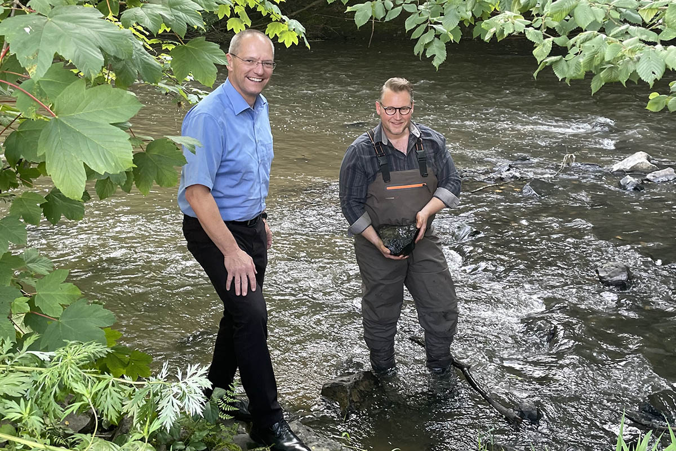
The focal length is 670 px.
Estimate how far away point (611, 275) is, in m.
6.352
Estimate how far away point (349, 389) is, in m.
4.543
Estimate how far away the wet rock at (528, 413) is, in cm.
436.3
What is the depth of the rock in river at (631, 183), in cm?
912.5
